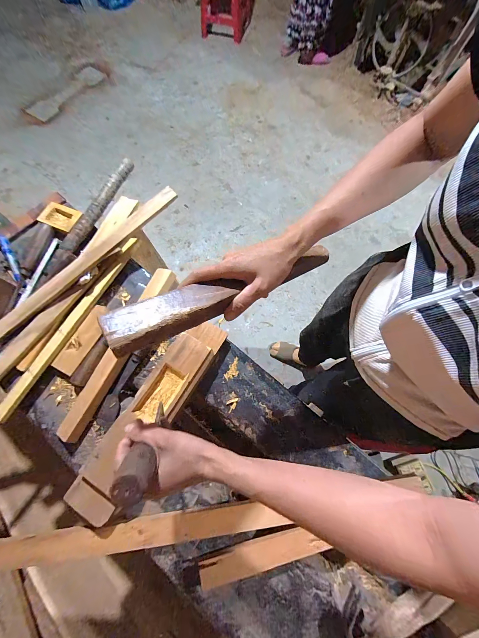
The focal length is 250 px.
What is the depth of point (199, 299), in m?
0.313
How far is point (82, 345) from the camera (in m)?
0.536
